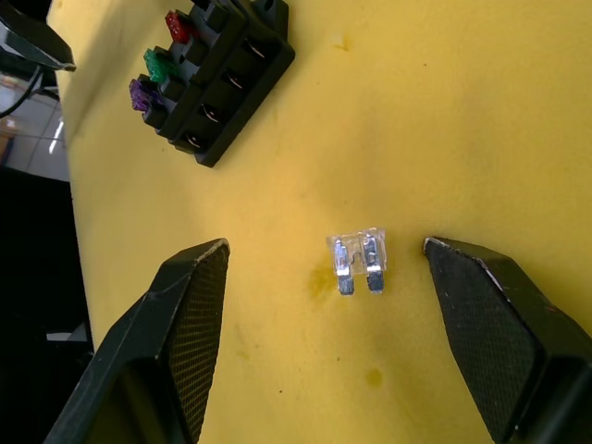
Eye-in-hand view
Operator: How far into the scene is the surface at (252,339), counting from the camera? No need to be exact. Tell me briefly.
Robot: Around 6 inches.
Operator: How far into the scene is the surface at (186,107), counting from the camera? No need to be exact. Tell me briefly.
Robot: Around 6 inches.
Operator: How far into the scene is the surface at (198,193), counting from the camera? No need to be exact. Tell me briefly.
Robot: Around 7 inches.
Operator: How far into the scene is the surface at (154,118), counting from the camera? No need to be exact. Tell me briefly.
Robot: Around 6 inches.
